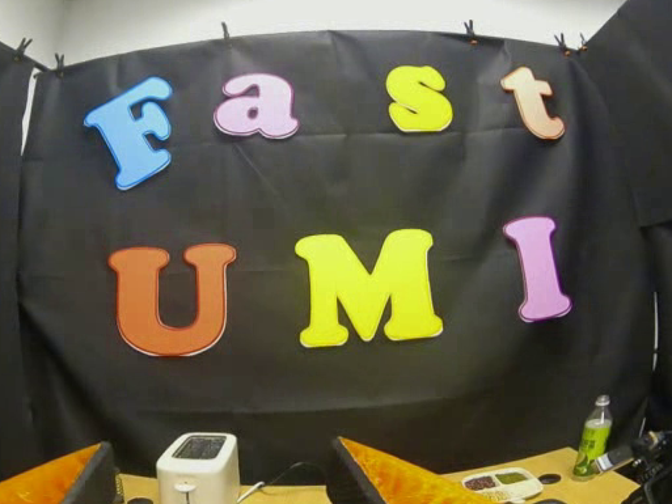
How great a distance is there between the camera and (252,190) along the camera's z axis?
106.1 centimetres

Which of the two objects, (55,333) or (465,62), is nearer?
(55,333)

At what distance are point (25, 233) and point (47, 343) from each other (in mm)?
360

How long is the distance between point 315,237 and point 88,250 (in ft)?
1.965

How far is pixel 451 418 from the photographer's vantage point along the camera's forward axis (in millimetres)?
966

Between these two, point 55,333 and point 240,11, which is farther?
point 240,11

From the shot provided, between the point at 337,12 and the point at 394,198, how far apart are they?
1.152 m

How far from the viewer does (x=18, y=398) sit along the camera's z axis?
0.765 metres

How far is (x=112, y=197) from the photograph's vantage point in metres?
0.989

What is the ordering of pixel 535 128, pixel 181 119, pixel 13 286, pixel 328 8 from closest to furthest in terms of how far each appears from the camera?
pixel 13 286 < pixel 181 119 < pixel 535 128 < pixel 328 8

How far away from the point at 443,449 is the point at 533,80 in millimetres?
1334

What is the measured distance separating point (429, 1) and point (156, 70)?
1.331m

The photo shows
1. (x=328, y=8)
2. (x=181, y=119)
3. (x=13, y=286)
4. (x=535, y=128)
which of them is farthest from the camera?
(x=328, y=8)

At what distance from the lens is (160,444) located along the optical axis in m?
0.876

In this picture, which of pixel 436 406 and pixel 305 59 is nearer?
pixel 436 406

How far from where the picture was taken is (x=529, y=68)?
4.140 feet

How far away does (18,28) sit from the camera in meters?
1.321

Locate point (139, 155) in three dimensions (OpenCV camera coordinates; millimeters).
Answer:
(-517, -307, 1013)

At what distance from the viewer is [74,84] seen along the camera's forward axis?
1023 millimetres

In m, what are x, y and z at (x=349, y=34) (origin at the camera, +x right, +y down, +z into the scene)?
(0.088, -0.790, 1.192)

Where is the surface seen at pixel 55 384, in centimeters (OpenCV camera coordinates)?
(-72.1, 40.7, 87.1)

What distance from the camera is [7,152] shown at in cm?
84.2

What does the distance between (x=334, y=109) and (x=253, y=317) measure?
0.690 meters
